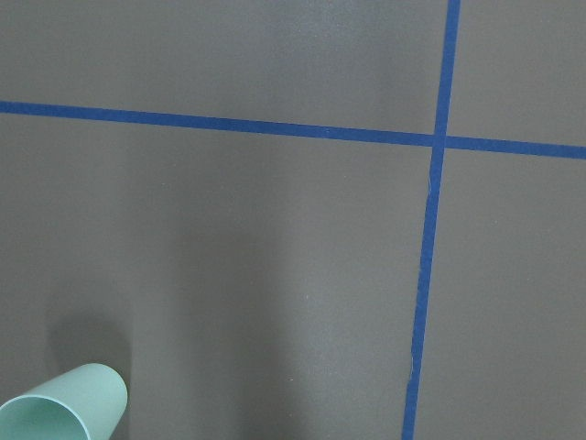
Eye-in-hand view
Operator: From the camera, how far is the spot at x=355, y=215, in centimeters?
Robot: Approx. 35.5 centimeters.
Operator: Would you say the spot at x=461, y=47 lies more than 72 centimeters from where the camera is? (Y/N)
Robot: N.
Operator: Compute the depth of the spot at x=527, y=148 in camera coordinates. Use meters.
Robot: Approx. 0.347 meters.
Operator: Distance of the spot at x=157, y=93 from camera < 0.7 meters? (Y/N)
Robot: Y.
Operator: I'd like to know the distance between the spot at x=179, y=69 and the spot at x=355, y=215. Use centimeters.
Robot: Approx. 19.2 centimeters.
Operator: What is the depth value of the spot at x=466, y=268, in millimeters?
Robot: Approx. 353 millimeters.
